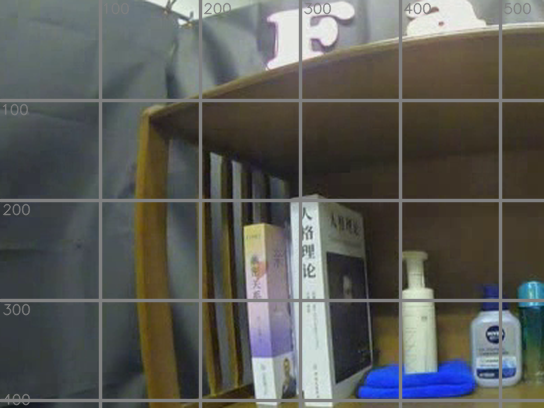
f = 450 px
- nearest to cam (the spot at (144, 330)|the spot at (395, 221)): the spot at (144, 330)
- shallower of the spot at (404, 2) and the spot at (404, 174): the spot at (404, 174)
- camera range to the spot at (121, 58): 52 inches
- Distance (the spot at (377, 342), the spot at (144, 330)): 14 inches
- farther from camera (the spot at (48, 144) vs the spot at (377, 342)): the spot at (48, 144)
